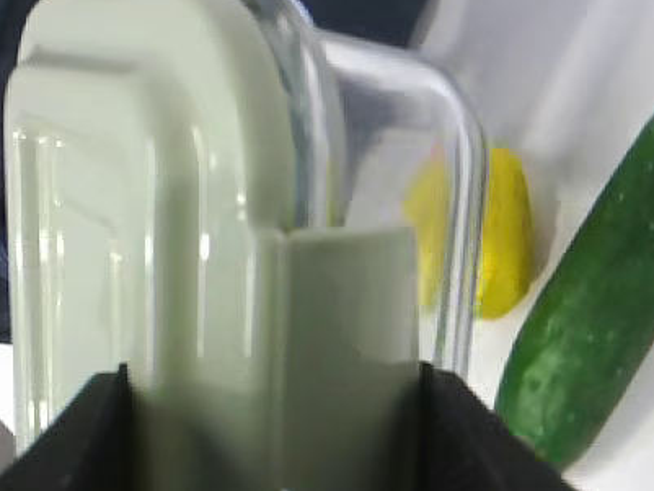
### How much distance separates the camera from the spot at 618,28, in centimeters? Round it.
About 32cm

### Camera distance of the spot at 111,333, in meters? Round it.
About 0.12m

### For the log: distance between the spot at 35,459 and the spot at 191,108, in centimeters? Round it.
About 4cm

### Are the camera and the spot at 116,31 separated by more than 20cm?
No

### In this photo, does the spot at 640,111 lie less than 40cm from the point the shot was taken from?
Yes

